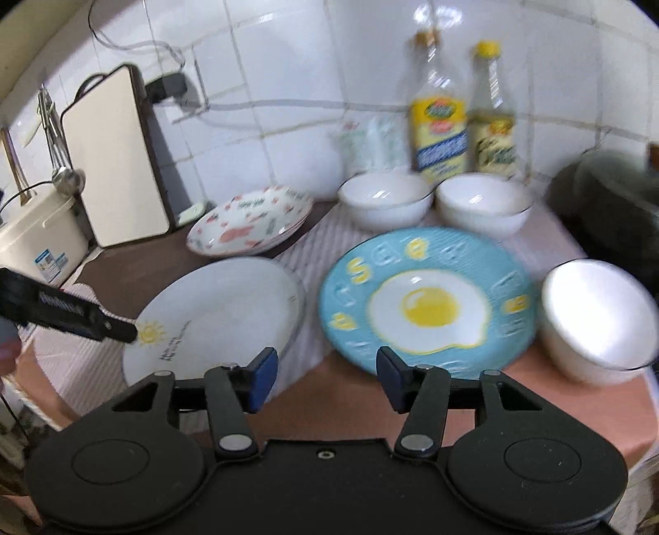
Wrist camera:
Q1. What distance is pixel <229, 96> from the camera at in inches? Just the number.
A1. 17.5

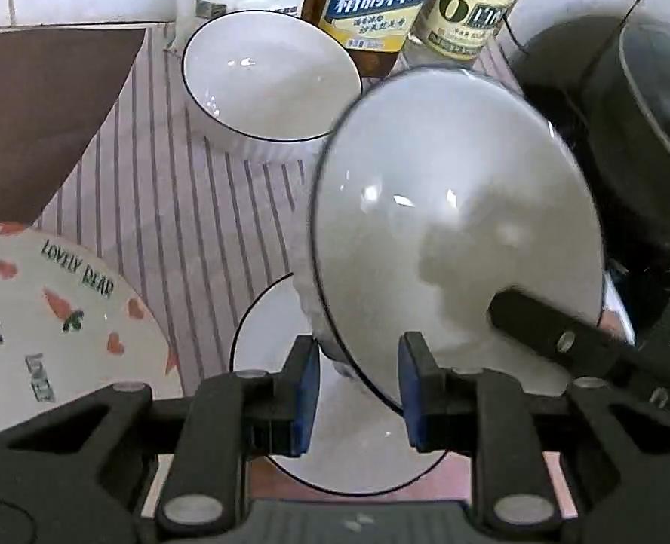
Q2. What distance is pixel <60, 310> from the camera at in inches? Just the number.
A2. 11.5

